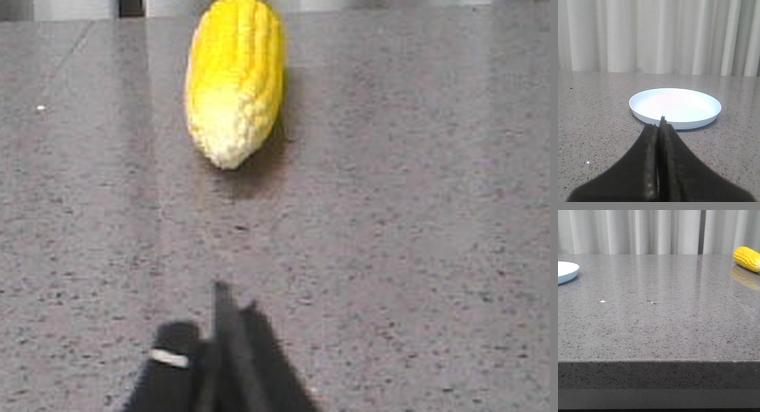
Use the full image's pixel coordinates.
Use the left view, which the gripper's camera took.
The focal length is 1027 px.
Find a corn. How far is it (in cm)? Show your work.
Location: (235, 80)
Endpoints: (187, 83), (285, 83)
Span in the image = 285 − 187 = 98 px
Physical span ≈ 4.8 cm
Distance = focal length × physical span / span in the image = 1027 × 4.8 / 98 = 50.3 cm
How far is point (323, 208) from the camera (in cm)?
42.0
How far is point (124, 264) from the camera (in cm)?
38.2
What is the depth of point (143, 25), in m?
0.73
